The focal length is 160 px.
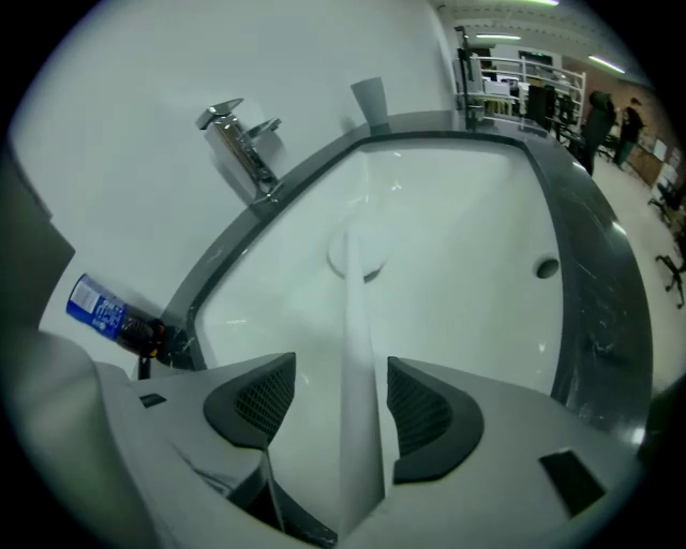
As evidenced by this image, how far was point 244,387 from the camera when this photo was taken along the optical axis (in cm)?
5.4

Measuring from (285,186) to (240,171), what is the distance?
112mm

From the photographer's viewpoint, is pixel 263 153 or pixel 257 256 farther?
pixel 263 153

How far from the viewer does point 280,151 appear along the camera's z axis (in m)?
0.329

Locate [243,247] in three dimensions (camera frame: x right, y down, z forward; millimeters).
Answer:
(-156, -44, 232)

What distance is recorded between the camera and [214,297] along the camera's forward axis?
0.677ft

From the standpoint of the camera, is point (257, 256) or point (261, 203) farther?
point (261, 203)

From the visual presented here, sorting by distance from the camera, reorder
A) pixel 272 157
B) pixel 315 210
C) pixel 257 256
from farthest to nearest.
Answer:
pixel 272 157, pixel 315 210, pixel 257 256

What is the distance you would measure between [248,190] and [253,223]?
12.6cm

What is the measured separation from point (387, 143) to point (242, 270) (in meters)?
0.389

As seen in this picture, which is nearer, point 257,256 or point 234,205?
point 257,256

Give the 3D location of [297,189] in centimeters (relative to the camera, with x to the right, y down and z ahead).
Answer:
(-8.4, -15.8, 27.5)

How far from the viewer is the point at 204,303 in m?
0.199

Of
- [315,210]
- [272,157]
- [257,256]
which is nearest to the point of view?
[257,256]

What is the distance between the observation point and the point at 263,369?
0.073m

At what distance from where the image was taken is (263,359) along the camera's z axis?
8.5 centimetres

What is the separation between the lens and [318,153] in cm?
37.9

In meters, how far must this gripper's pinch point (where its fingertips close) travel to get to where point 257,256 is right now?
0.199

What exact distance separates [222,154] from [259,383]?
0.398m

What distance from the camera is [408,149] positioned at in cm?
27.7

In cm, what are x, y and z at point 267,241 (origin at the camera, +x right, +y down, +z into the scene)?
(-12.1, -5.3, 24.5)

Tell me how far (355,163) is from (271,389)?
15.68 inches

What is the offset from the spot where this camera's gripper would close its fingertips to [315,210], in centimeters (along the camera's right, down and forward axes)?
(-4.2, -16.9, 17.4)

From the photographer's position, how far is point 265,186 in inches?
11.62

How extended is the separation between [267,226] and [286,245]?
45 millimetres
